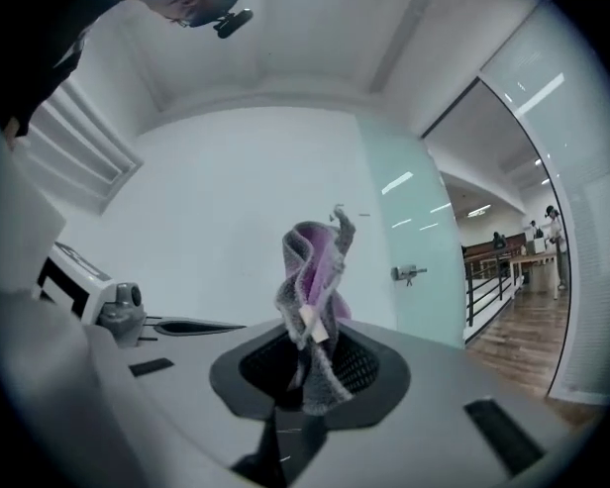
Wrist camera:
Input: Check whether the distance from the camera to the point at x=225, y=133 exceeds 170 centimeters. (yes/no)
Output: no
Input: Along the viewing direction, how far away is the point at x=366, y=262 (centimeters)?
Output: 89.0 centimeters
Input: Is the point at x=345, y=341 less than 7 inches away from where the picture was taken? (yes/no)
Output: yes
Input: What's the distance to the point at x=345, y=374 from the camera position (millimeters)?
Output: 74 millimeters
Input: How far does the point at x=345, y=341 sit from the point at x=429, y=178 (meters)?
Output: 1.619 meters
